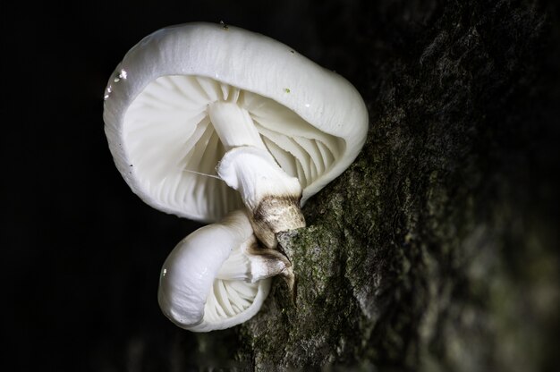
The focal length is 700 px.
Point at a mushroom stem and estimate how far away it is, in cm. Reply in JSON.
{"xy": [255, 174], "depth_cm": 15.2}
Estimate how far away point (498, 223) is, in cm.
11.4
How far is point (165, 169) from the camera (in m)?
0.167
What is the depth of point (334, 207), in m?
0.157
